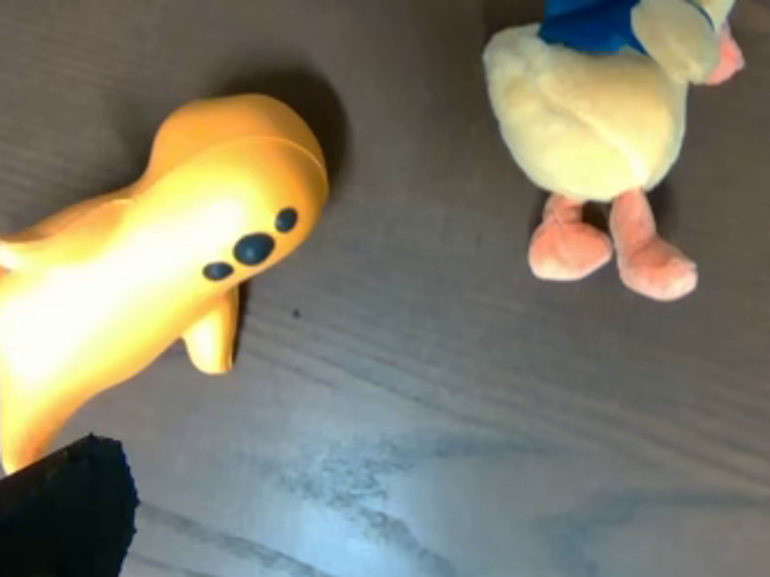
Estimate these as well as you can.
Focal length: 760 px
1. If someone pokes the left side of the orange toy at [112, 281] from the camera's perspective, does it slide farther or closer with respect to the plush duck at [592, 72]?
Closer
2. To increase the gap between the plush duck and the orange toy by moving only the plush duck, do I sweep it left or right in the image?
Right
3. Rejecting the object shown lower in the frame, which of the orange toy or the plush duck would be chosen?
The plush duck
